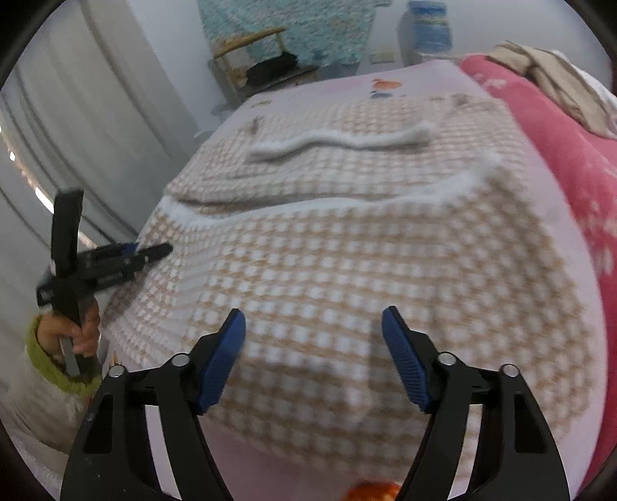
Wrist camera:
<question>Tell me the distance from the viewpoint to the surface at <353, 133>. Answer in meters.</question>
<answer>Maybe 0.211 meters.</answer>
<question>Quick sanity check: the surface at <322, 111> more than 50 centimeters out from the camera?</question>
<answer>No</answer>
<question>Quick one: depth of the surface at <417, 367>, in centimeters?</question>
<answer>The depth is 7.0 centimeters.</answer>
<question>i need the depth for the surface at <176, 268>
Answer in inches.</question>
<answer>Around 8.3 inches.</answer>
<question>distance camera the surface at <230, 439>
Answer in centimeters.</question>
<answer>Estimated at 11.2 centimeters.</answer>
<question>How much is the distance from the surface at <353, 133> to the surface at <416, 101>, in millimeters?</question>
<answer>approx 95 millimeters</answer>
